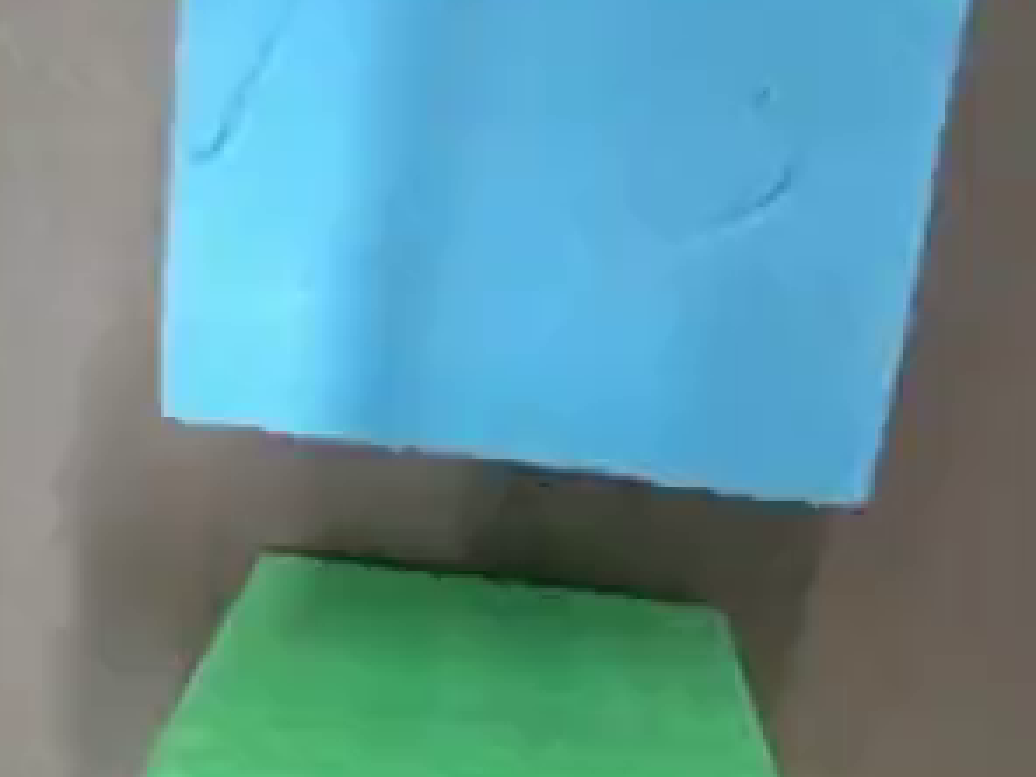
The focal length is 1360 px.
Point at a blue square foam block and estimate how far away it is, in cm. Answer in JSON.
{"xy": [593, 92], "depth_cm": 10.4}
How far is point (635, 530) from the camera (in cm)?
17.4
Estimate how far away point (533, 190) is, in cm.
10.6
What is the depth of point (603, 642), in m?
0.158
